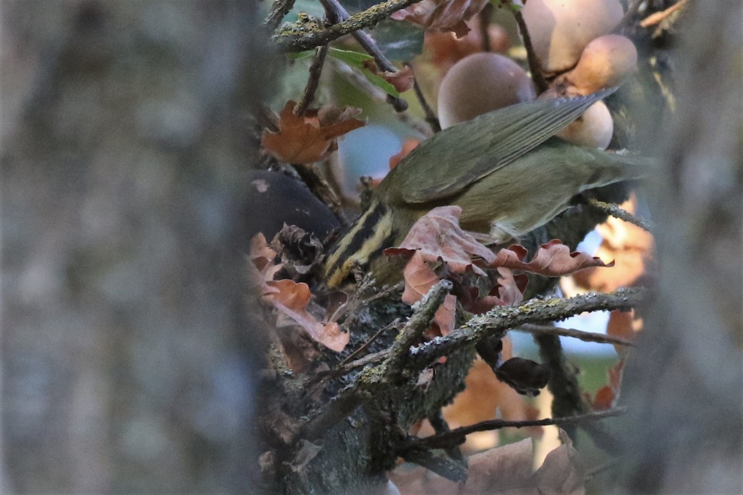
The thin twig at x=501, y=423 sits 0.355 meters from the camera.
Measured from the camera, the dry brown leaf at x=547, y=260 is 0.351 meters away.
The thin twig at x=501, y=423 lies at a distance from the dry brown leaf at x=547, y=260 of about 0.049 meters.
